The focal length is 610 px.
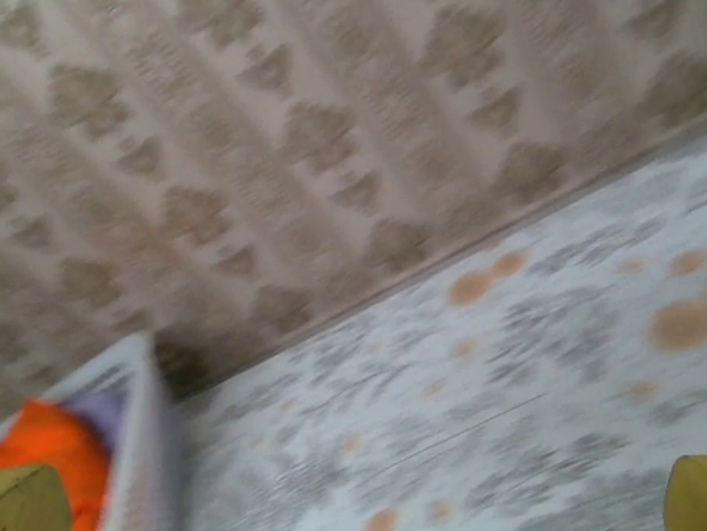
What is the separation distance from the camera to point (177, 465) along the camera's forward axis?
542 mm

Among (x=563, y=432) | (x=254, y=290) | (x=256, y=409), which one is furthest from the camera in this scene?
(x=254, y=290)

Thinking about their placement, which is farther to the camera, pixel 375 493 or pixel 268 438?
pixel 268 438

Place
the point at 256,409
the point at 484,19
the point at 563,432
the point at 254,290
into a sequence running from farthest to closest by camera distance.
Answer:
the point at 254,290
the point at 256,409
the point at 484,19
the point at 563,432

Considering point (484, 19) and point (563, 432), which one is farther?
point (484, 19)

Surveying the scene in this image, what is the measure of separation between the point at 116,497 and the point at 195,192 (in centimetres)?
26.4

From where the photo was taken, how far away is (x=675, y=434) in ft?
1.108

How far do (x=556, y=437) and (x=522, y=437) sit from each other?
2.3 centimetres

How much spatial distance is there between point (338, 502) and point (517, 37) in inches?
15.14

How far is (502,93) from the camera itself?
506 mm

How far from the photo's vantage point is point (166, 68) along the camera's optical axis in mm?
486

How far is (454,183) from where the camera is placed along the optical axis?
1.817 ft

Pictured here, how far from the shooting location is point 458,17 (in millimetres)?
469

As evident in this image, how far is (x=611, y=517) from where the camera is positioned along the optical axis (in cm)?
32.6

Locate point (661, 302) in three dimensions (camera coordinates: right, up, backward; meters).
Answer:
(0.207, -0.025, -0.403)

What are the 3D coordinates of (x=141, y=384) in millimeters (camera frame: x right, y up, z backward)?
(-180, -101, -514)

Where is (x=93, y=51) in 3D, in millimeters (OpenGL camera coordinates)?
(-207, 170, -476)

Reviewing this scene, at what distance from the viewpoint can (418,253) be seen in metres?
0.597

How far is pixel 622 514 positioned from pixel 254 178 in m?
0.387

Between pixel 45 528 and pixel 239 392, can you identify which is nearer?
pixel 45 528

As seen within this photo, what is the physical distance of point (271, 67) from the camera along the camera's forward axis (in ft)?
1.602

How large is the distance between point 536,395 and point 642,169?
22.8cm

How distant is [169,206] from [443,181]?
25.4cm
